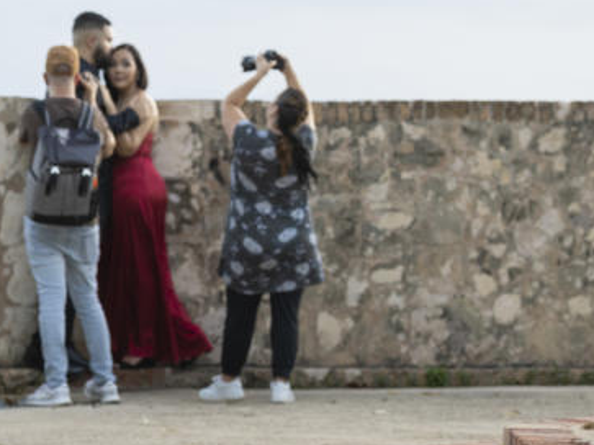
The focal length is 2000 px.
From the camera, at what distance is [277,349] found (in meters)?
10.7

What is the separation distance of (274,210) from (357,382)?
1.62 meters

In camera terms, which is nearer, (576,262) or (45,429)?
(45,429)

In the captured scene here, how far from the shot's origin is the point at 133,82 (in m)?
10.7

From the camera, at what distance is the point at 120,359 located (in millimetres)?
11189

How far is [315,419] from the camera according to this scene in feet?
32.5

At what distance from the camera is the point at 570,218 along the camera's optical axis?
11.8 metres

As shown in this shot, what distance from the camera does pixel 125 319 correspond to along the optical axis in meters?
11.2

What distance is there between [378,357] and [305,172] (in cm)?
175

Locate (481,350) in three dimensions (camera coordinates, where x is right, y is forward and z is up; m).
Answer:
(1.07, 11.79, -0.75)

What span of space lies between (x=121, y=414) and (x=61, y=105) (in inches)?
62.2

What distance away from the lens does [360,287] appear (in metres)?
11.6

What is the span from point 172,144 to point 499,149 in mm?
1900

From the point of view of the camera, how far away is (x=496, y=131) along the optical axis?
1171 cm

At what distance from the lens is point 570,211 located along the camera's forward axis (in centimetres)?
1181

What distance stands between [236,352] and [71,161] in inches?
56.8

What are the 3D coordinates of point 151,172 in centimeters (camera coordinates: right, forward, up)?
(-80, 1098, 27)

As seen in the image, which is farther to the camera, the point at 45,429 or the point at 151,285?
the point at 151,285

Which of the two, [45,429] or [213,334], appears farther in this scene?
[213,334]

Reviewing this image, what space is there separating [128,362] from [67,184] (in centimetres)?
162

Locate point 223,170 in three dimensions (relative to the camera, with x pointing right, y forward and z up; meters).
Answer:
(-0.42, 11.43, 0.29)
